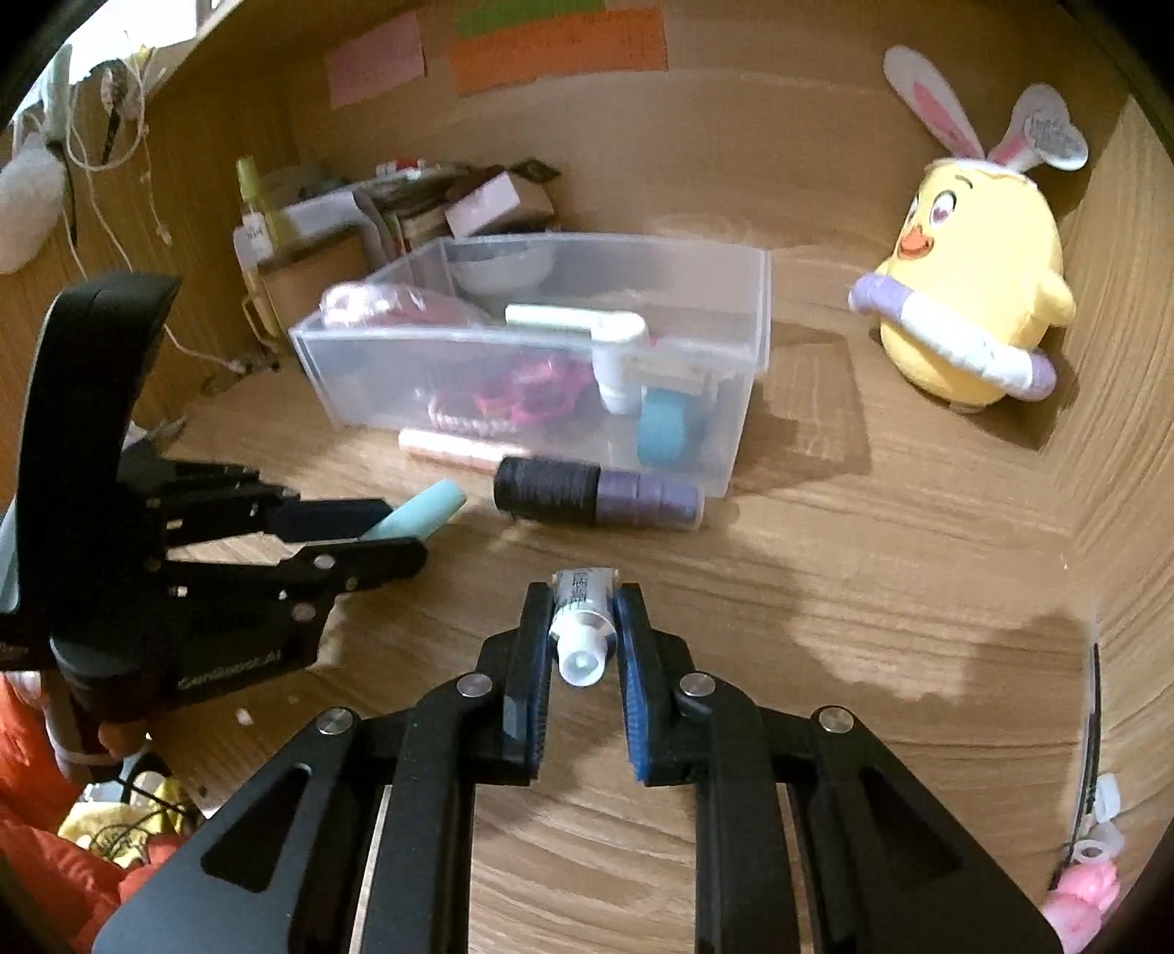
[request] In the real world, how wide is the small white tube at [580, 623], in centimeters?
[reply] 1.5 centimeters
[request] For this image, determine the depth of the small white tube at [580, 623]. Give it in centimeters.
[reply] 9.9 centimeters
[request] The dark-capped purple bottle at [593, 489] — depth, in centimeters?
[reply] 18.4 centimeters
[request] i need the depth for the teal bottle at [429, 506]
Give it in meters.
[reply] 0.185 meters
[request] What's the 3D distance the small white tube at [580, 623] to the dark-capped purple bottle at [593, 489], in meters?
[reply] 0.090 meters
